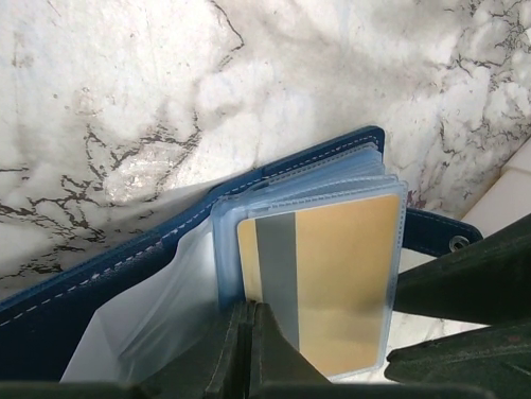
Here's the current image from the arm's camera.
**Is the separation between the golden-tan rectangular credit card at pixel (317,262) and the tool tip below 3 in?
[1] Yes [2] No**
1

